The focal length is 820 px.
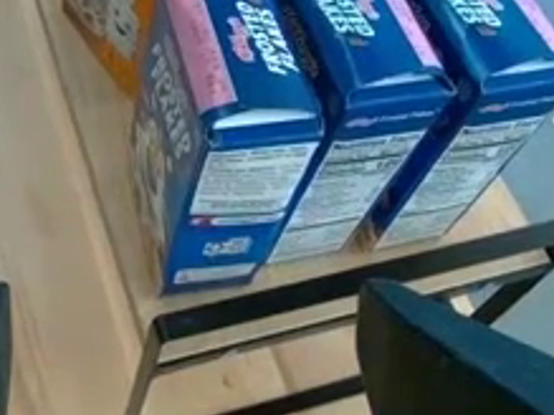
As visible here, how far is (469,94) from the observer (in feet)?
0.975

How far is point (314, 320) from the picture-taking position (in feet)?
1.204

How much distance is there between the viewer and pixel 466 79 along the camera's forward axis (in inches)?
11.65

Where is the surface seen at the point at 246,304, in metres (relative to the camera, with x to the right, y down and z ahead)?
(-0.013, 0.038, 0.324)

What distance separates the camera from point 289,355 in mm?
518

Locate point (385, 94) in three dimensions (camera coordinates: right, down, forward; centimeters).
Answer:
(3.4, -3.7, 27.8)

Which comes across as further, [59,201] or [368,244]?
[59,201]

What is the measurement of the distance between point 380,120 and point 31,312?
28.6 centimetres

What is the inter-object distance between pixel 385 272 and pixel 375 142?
0.093 m

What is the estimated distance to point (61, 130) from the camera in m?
0.558

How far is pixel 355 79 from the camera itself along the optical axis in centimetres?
27.5

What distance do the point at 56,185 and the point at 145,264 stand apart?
200mm

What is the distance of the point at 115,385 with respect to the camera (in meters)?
0.478

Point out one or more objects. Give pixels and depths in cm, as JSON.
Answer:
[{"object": "shelf", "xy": [504, 261], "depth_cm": 39.6}]

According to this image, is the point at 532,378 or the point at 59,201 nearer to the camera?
the point at 532,378

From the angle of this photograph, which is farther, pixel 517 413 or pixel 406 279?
pixel 406 279

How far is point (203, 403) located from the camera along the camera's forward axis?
0.487 meters

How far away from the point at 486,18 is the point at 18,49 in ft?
1.271
